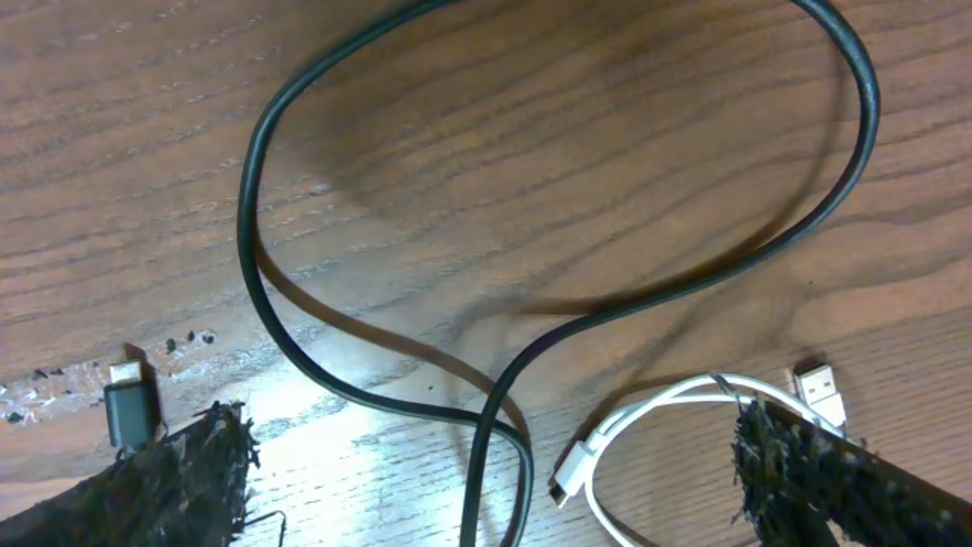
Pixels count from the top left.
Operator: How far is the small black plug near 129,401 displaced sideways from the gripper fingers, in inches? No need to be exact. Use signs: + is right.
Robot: -5
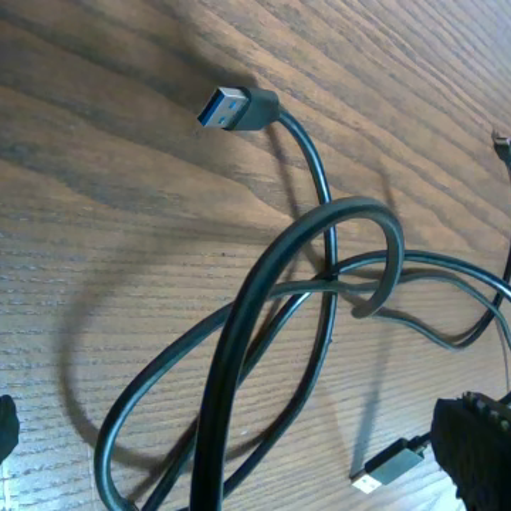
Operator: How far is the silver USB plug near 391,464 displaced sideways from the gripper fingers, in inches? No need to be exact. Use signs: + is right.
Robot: 3
